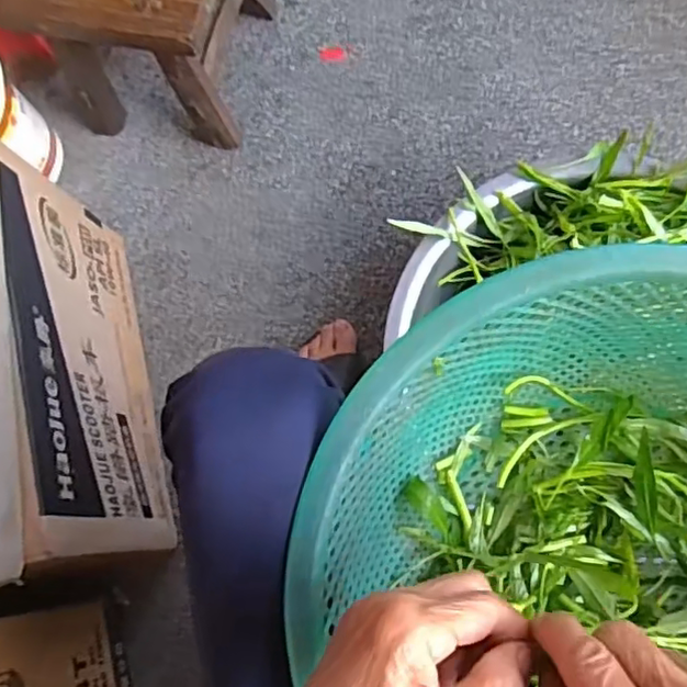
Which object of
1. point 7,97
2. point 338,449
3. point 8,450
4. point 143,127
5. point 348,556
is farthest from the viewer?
point 143,127

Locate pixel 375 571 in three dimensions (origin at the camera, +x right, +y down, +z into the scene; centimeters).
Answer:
(2.2, 14.2, 40.3)

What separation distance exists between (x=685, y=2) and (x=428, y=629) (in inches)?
36.88

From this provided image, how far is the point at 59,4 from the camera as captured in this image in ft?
2.630

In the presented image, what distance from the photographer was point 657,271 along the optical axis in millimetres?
307

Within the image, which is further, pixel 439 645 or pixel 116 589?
pixel 116 589

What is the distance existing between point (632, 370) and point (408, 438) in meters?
0.158

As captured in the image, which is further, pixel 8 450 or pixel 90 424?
pixel 90 424

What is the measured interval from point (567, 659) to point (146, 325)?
0.714 m

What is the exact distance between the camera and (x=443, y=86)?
2.932ft

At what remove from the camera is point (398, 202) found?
850 mm

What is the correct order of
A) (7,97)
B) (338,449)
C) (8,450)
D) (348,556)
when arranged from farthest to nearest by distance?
(7,97)
(8,450)
(348,556)
(338,449)

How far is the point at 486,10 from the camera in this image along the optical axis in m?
0.917

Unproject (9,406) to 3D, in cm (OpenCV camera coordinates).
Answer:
(-26.0, 5.5, 58.4)

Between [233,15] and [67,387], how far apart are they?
1.762 ft

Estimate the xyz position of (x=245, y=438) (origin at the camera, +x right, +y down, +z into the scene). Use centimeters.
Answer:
(-4.3, 4.6, 32.2)

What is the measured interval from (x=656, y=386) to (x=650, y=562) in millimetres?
117

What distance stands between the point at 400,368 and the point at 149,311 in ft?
1.990

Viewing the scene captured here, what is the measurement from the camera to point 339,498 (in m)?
0.334

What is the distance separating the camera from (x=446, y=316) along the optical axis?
32.1cm

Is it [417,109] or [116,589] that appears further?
[417,109]

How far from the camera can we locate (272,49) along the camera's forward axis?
96.0 cm

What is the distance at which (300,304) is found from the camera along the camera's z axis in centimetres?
83.8
